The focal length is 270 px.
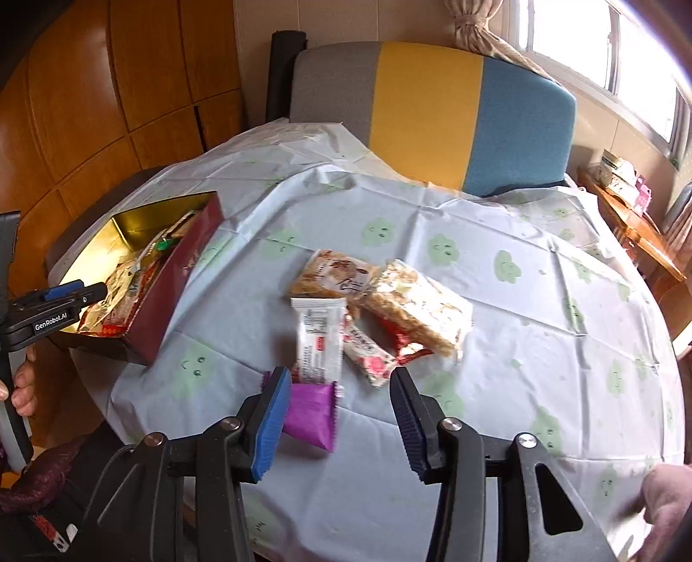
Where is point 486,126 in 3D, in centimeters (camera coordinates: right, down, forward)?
(49.9, -59.7, 65.4)

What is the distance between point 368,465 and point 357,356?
0.311ft

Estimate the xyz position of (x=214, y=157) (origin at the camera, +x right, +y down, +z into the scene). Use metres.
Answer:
(-0.369, -0.427, 0.636)

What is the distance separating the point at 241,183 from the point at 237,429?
1.700ft

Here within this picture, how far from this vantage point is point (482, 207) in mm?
412

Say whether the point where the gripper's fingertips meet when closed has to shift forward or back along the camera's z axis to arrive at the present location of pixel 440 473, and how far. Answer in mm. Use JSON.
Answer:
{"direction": "back", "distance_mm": 69}

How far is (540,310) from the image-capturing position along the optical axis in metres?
0.272

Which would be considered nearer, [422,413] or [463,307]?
[422,413]

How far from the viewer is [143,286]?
0.891 feet

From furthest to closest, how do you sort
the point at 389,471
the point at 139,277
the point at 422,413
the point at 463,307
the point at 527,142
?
the point at 527,142, the point at 139,277, the point at 463,307, the point at 389,471, the point at 422,413

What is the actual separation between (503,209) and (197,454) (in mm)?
846

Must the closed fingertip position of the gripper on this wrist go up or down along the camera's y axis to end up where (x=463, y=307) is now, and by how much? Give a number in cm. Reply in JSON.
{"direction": "up", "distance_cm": 3.1}

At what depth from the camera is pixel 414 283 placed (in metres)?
0.257

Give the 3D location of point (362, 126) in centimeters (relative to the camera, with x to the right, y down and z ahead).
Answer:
(8.6, -66.2, 84.6)

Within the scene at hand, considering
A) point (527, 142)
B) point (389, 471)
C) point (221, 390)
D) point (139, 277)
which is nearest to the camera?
point (389, 471)

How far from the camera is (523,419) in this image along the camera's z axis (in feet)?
0.625

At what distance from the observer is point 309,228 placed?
1.185 ft

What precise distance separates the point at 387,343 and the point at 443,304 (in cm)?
6.7

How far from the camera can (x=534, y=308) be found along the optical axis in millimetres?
274

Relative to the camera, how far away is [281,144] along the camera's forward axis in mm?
577

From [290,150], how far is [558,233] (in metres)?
0.736

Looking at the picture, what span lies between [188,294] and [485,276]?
37.9 centimetres

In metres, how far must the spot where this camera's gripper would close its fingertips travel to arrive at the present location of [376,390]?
0.103

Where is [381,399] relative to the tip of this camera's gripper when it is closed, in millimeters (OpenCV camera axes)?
(34, 46, 84)

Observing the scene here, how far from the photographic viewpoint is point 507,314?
0.271 m

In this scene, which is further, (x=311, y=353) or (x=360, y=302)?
(x=360, y=302)

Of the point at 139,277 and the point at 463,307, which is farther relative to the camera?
the point at 139,277
